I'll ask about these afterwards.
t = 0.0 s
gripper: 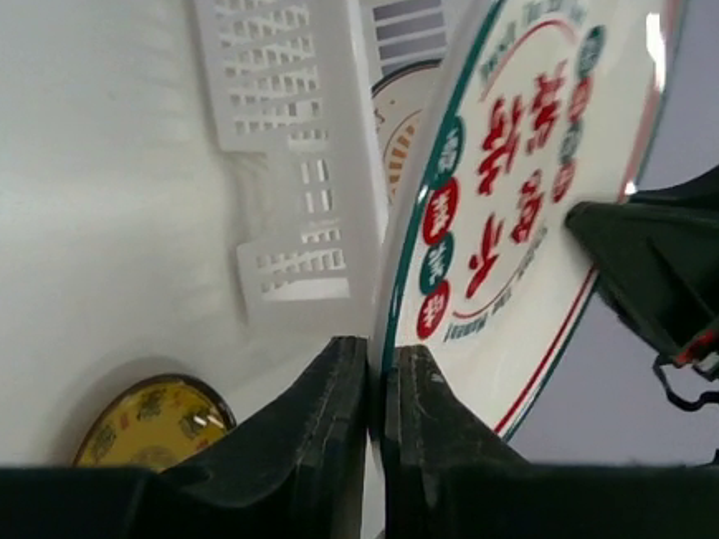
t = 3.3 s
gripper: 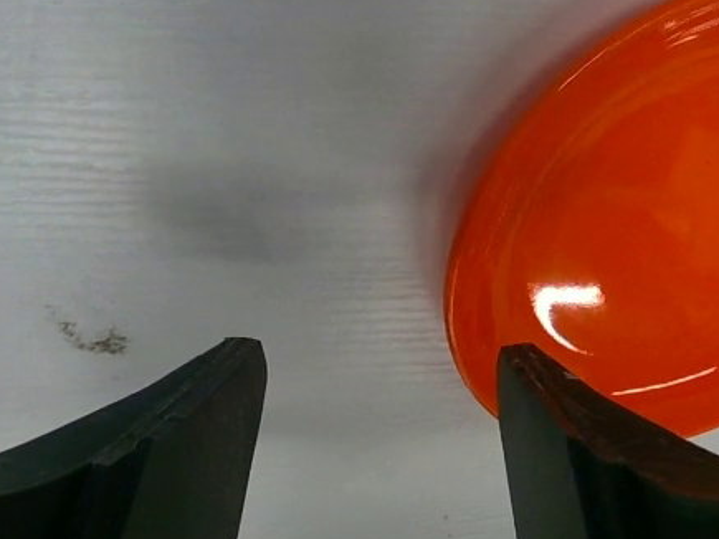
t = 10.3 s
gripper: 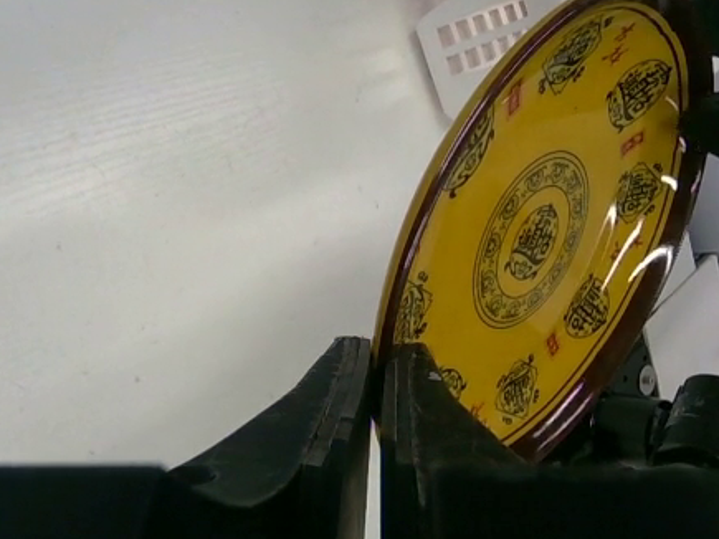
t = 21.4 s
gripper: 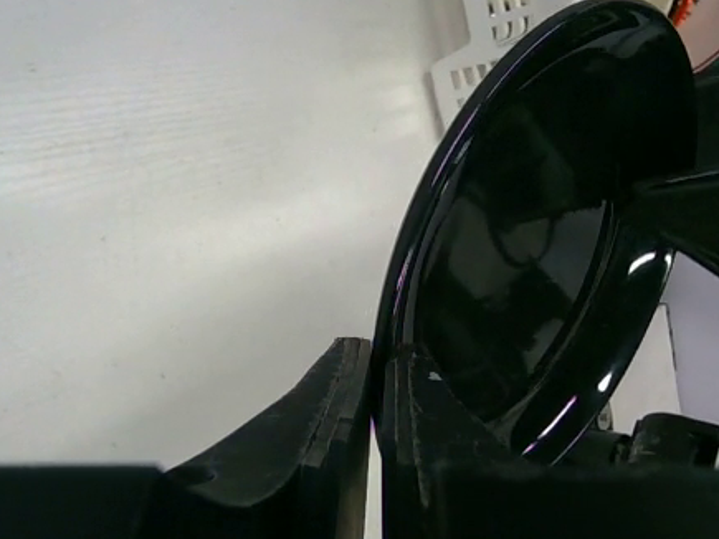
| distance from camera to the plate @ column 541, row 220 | 19.3 cm. |
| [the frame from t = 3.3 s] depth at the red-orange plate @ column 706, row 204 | 17.2 cm. |
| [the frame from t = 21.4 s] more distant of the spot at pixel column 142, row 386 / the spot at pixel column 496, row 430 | The spot at pixel column 142, row 386. |
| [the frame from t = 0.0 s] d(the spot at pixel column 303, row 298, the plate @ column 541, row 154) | 27.9 cm. |
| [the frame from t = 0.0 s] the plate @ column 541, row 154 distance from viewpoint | 20.2 cm. |
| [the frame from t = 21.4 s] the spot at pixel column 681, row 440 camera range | 49.4 cm. |
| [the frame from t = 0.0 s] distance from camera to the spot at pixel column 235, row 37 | 45.6 cm. |
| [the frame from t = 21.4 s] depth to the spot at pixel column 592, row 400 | 21.5 cm. |
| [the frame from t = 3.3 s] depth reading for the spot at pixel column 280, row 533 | 23.3 cm. |
